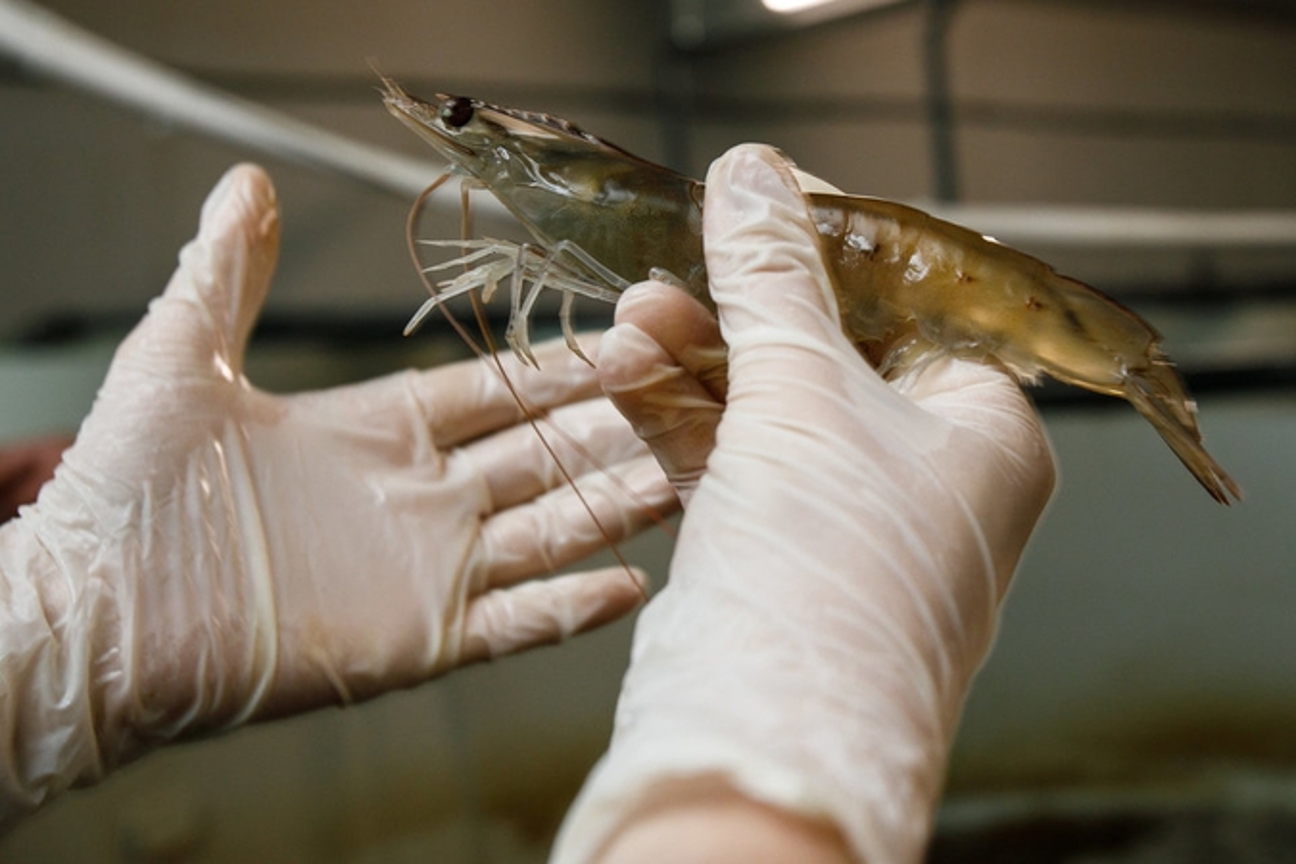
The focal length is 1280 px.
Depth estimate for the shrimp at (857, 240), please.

about 247 mm

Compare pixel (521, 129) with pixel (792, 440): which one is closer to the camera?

pixel (792, 440)

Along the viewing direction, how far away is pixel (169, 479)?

about 276 mm

